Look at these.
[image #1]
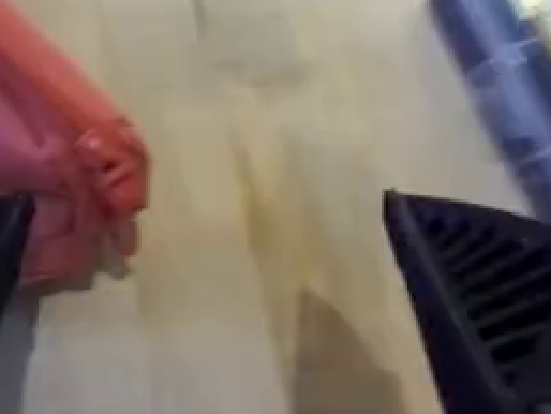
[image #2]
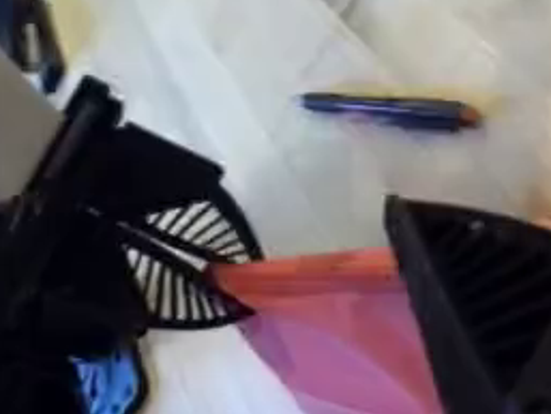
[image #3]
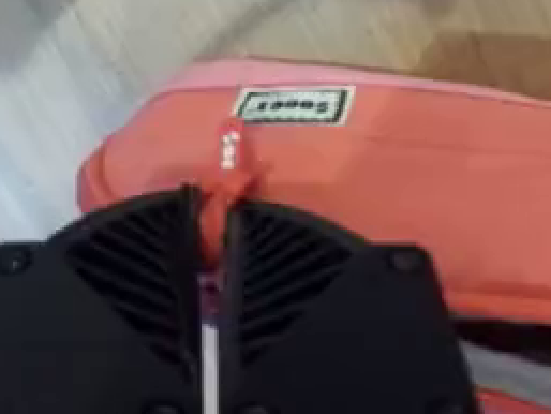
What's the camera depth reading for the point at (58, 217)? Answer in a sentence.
I'd say 316mm.
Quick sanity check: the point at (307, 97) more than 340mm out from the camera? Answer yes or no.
no
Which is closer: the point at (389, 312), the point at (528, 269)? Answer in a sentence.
Pretty sure it's the point at (389, 312).
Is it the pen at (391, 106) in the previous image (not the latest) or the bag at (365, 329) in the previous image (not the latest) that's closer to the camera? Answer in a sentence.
The bag is closest.
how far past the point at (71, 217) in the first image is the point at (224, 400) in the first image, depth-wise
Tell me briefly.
Just about 45mm.
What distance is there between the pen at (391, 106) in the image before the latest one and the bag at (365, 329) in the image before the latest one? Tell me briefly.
Around 153mm, point to point.
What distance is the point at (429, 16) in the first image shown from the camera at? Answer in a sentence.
It's 355mm away.
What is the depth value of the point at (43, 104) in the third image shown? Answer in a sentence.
The camera is 301mm from the point at (43, 104) in the third image shown.
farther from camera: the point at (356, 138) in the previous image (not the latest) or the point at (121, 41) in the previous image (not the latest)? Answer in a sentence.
I'd go with the point at (121, 41) in the previous image (not the latest).
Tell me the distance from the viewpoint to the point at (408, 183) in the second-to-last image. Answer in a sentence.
The point at (408, 183) in the second-to-last image sits about 420mm away.
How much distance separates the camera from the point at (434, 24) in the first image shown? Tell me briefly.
Approximately 355mm.
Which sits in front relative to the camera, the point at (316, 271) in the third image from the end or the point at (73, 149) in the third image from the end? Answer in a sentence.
Pretty sure it's the point at (73, 149) in the third image from the end.
